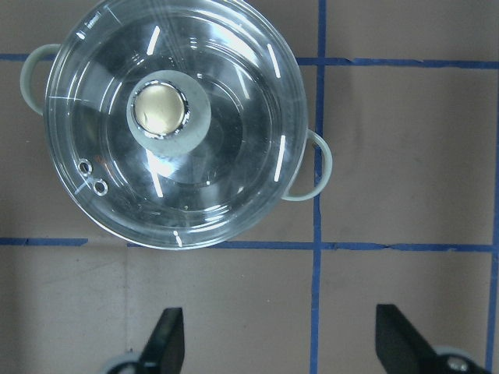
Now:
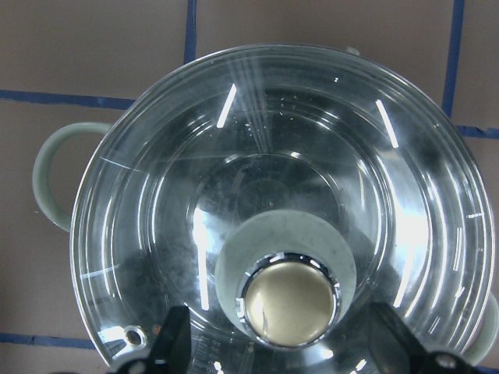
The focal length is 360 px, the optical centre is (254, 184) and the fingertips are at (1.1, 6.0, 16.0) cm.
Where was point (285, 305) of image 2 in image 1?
[156, 107]
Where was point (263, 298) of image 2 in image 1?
[144, 104]
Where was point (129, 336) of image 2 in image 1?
[82, 168]
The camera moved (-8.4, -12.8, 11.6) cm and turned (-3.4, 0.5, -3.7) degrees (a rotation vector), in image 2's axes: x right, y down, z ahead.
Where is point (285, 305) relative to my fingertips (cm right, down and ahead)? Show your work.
In image 1: (156, 107)
Lens distortion: small
Without the rotation = (156, 107) rotated by (3.4, -0.5, 3.7) degrees = (157, 78)
Parallax in y = 78 − 305 = -227 px
Pixels from centre = 78 − 184 = -106 px
Depth = (focal length × move down − pixels from centre × move ahead) / parallax = (360 × (-12.8) − (-106) × 11.6) / (-227) = (-4608 − (-1229.6)) / (-227) = -3378.4 / (-227) = 14.9 cm
Right of the camera = (x − centre x) × depth / focal length = (285 − 254) × 14.9 / 360 = 1.3 cm
Down from the camera = (y − centre y) × depth / focal length = (305 − 184) × 14.9 / 360 = 5.0 cm
Offset = (right, down, depth) − fingertips = (1.3, 5.0, 14.9) − (1.1, 6.0, 16.0) = (0.2, -1.0, -1.1) cm
Would closing now pinch that exact spot? maybe
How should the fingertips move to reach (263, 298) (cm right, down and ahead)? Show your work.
In image 1: (144, 104)
Lens distortion: small
Without the rotation = (144, 104) rotated by (3.4, -0.5, 3.7) degrees = (145, 74)
Parallax in y = 74 − 298 = -224 px
Pixels from centre = 74 − 184 = -110 px
Depth = (focal length × move down − pixels from centre × move ahead) / parallax = (360 × (-12.8) − (-110) × 11.6) / (-224) = (-4608 − (-1276)) / (-224) = -3332 / (-224) = 14.9 cm
Right of the camera = (x − centre x) × depth / focal length = (263 − 254) × 14.9 / 360 = 0.4 cm
Down from the camera = (y − centre y) × depth / focal length = (298 − 184) × 14.9 / 360 = 4.7 cm
Offset = (right, down, depth) − fingertips = (0.4, 4.7, 14.9) − (1.1, 6.0, 16.0) = (-0.7, -1.3, -1.1) cm
Would closing now pinch that exact spot? maybe
